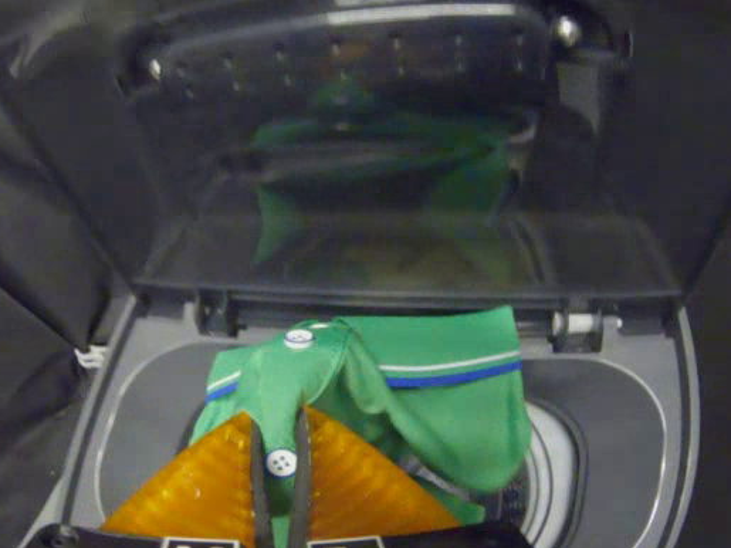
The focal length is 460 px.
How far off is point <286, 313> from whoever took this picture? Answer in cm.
24.3
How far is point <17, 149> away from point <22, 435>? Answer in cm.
78.5
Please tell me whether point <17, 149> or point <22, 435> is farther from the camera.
point <22, 435>
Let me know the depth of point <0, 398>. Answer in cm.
75.1
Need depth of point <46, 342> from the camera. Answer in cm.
83.3
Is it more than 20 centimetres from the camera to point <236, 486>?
no
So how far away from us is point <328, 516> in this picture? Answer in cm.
8.6
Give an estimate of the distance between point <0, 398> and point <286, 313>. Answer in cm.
96.6
